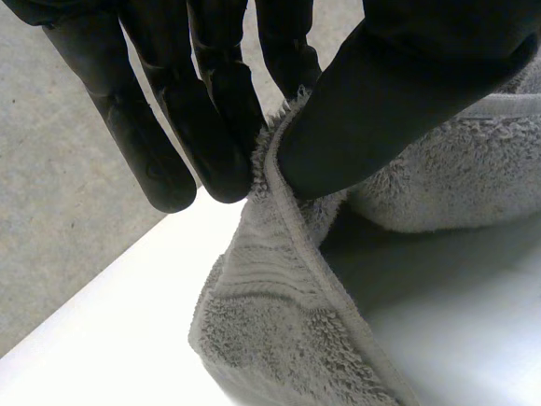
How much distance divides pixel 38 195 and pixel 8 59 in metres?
0.23

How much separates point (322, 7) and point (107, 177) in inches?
25.32

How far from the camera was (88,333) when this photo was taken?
1.615 ft

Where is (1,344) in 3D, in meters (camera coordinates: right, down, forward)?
(-0.465, 0.245, 0.624)

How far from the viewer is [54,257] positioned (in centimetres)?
65.3

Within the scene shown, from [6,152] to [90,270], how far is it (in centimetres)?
24.6

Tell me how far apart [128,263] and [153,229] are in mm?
106

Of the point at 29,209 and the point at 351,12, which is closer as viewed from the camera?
the point at 29,209

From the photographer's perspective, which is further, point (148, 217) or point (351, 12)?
point (351, 12)

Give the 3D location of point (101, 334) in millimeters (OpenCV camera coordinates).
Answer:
(-218, 170, 466)

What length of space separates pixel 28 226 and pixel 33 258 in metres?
0.06

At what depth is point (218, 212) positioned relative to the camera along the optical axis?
573mm

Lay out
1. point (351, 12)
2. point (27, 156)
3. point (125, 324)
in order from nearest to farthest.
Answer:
point (125, 324), point (27, 156), point (351, 12)

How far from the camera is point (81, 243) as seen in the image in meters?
0.67

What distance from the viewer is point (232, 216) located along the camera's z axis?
0.53 m

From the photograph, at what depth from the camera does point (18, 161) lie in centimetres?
61.5

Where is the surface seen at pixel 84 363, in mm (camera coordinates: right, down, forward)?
(-220, 190, 427)

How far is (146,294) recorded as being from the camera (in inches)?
19.11

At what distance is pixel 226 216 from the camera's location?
0.54 m

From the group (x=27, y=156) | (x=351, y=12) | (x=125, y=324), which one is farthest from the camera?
(x=351, y=12)

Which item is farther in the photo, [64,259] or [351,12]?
[351,12]

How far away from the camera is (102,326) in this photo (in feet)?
1.59

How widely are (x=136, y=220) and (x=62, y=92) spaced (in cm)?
26.3
